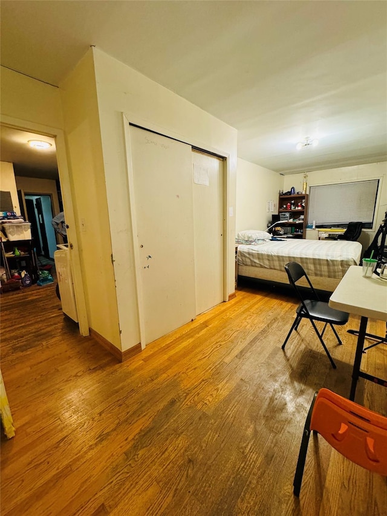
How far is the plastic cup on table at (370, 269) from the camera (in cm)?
158.1
